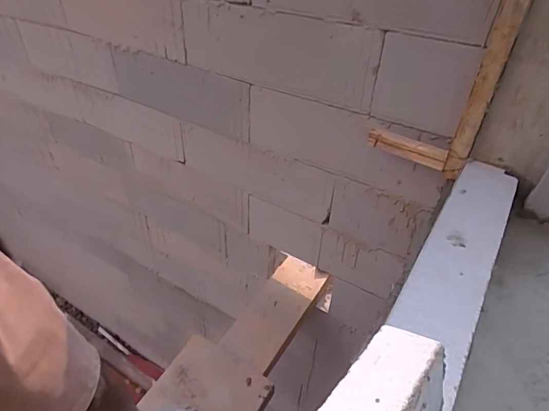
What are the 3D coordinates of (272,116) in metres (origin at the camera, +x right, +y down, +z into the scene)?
(-0.008, -0.263, 1.183)

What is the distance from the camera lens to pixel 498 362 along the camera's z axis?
1.851 ft

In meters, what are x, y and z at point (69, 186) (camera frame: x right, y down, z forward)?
(-1.132, -0.107, 2.135)

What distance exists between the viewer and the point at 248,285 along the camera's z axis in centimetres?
169.6

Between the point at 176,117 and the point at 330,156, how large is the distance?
0.574m

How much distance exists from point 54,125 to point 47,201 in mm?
650

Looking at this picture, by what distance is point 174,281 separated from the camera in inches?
79.92

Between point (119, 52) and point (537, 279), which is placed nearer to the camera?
point (537, 279)

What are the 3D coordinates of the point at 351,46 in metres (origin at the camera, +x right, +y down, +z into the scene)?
(0.190, -0.395, 1.005)

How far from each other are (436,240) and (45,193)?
229.1cm

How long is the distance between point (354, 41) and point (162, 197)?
102.6 centimetres

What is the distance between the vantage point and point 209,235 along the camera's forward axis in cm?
166.4

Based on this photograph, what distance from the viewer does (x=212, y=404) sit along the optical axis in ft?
3.789

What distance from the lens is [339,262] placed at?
4.457ft

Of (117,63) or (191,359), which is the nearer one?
(191,359)

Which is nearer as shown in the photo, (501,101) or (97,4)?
(501,101)

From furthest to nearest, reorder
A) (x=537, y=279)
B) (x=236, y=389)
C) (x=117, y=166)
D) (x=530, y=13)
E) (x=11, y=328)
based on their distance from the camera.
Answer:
(x=117, y=166) > (x=236, y=389) > (x=530, y=13) > (x=537, y=279) > (x=11, y=328)

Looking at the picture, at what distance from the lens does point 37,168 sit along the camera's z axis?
2.178 m

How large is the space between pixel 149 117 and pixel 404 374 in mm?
1363

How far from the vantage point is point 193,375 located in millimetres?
1198

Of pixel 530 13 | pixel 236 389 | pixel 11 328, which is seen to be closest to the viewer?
pixel 11 328

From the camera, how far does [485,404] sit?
51.9 centimetres

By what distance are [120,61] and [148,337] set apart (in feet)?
5.909
